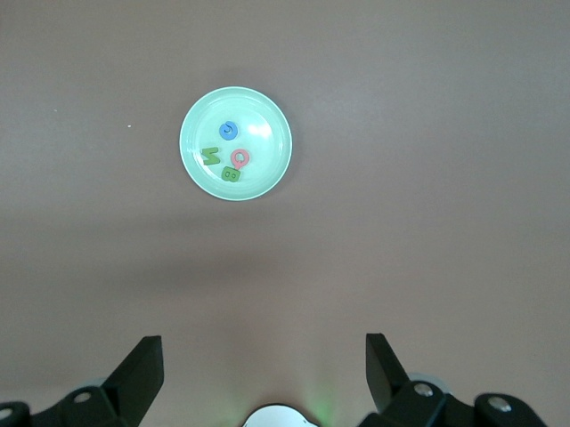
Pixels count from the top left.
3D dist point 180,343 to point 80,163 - 40.3 cm
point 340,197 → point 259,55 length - 29.5 cm
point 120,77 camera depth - 61.1 cm
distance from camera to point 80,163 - 63.7 cm
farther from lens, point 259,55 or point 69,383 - point 69,383
